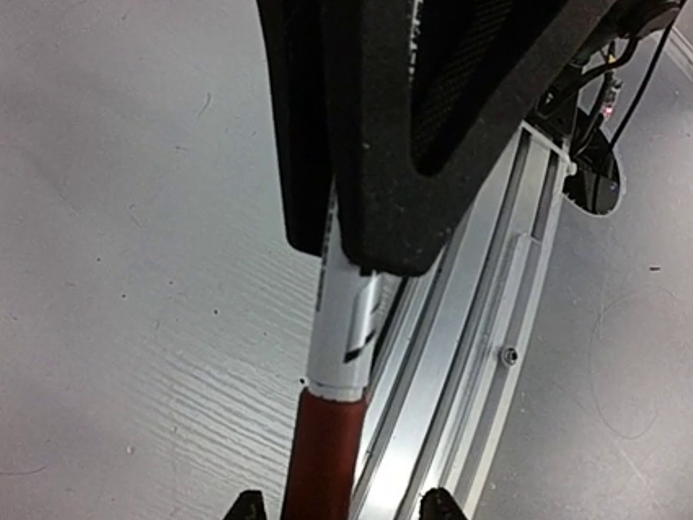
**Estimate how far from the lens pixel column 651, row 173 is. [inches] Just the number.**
17.9

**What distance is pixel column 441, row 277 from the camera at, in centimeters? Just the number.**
32.5

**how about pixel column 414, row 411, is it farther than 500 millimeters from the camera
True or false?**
False.

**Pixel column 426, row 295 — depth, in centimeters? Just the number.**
32.0

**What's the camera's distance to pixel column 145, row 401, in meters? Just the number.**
0.246

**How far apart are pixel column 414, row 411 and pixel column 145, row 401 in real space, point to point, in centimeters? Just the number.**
14.2

